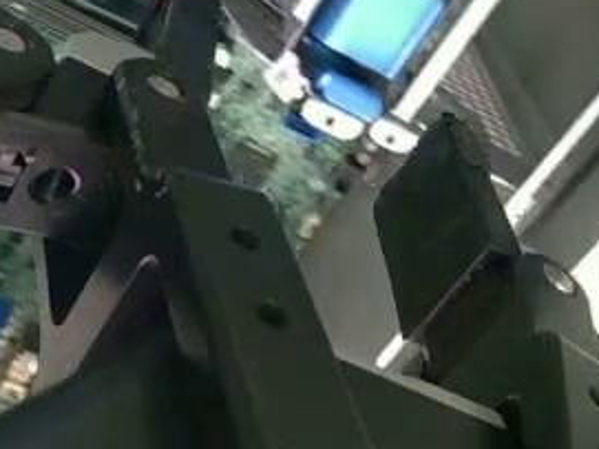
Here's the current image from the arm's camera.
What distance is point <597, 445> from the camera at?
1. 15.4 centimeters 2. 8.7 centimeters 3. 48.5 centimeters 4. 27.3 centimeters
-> 2
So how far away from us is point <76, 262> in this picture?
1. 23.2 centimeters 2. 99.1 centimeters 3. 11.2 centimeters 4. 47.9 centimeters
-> 3
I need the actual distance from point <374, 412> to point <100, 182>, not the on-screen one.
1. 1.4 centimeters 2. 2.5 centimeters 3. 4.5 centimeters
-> 3
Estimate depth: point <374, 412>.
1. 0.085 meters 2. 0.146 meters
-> 1
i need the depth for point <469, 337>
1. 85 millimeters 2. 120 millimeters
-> 2
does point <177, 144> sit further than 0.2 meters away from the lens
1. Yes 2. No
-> 2
